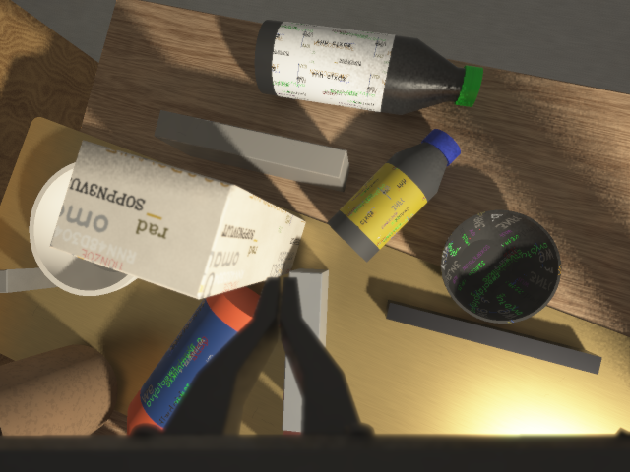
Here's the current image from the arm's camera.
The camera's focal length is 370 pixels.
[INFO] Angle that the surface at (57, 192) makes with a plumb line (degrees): 12
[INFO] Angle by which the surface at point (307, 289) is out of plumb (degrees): 90
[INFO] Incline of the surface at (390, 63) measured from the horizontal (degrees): 10
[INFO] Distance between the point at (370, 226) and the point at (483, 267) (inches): 4
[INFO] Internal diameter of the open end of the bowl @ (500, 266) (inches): 3
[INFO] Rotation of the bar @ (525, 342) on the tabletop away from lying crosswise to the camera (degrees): 14
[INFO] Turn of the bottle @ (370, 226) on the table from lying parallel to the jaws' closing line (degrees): 45
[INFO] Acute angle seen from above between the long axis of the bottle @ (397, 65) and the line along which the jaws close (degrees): 12
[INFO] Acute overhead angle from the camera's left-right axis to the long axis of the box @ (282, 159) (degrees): 14
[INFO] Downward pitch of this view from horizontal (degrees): 82
